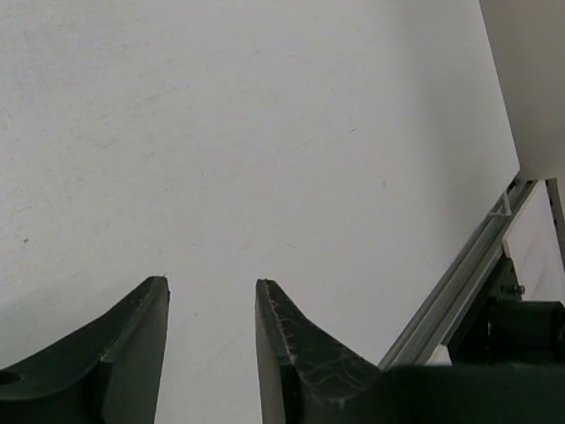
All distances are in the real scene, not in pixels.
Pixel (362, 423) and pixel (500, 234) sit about fifty-seven centimetres from each other.
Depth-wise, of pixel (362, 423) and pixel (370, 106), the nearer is pixel (362, 423).
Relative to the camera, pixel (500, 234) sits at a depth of fifty-seven centimetres.
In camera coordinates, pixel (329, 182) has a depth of thirty-three centimetres.
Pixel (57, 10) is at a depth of twenty centimetres.
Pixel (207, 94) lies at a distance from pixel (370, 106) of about sixteen centimetres.
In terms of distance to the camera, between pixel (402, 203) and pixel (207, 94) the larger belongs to pixel (402, 203).
